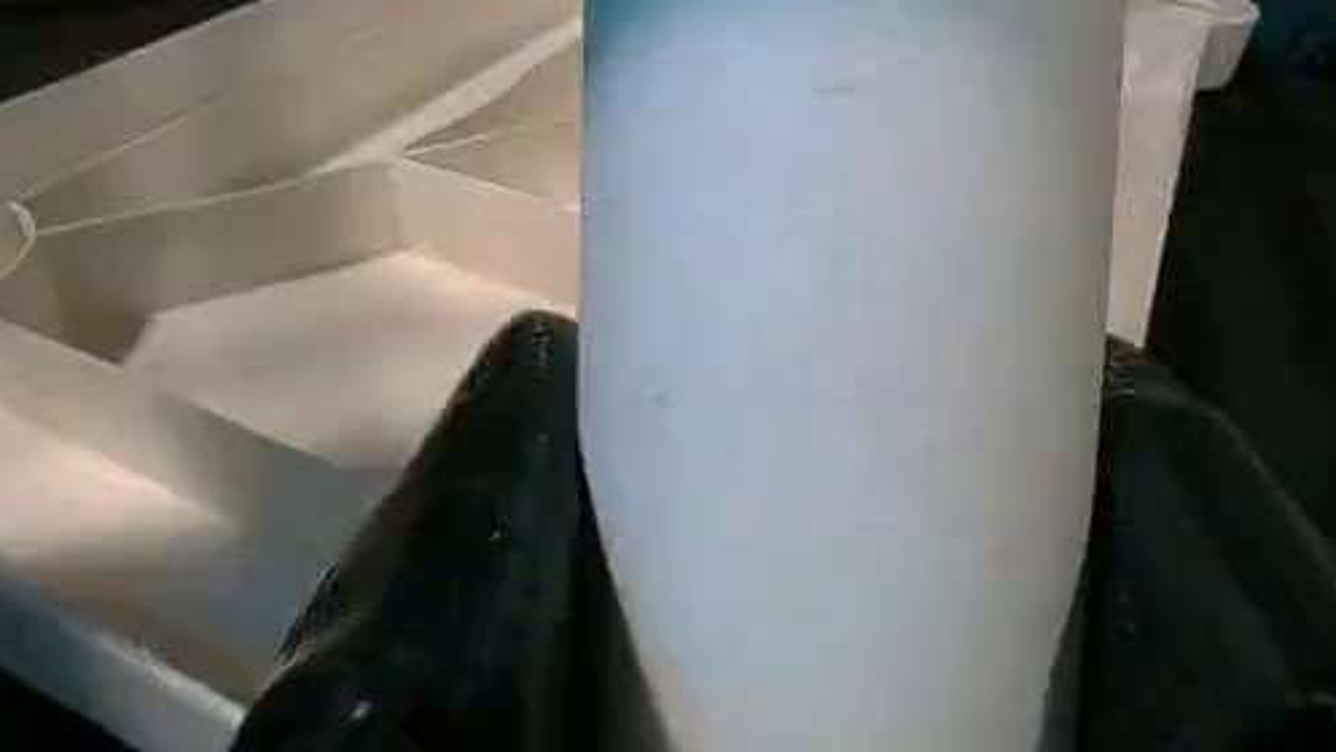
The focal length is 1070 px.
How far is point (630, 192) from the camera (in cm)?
7.5
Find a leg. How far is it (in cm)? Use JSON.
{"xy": [845, 307], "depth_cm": 6.9}
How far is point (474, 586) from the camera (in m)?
0.064
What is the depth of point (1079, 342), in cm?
7.5
